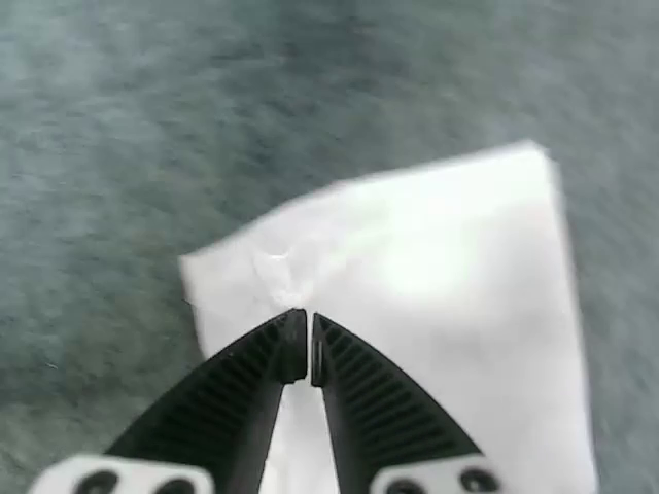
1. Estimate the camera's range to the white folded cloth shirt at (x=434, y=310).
0.195 meters
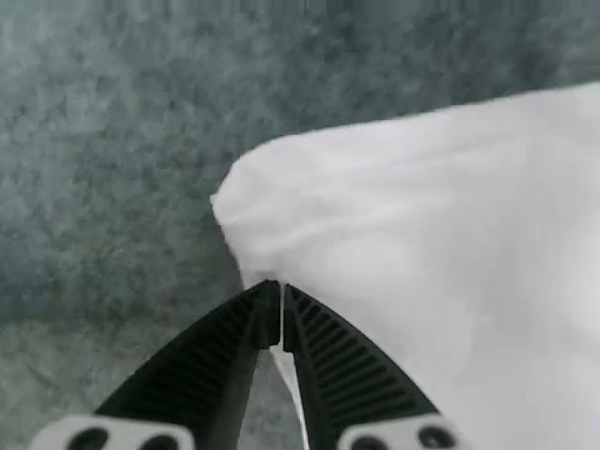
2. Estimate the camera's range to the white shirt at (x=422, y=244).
0.129 meters
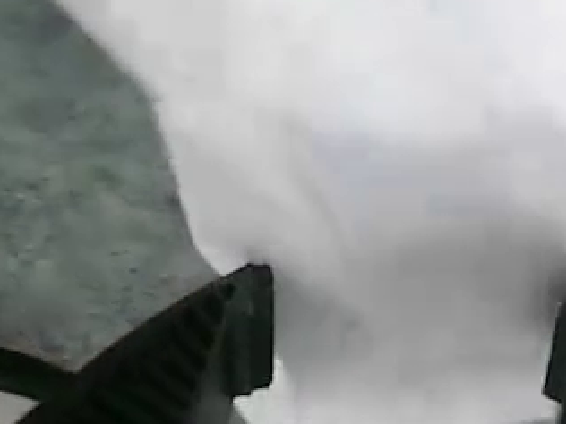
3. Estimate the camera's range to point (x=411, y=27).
0.100 meters
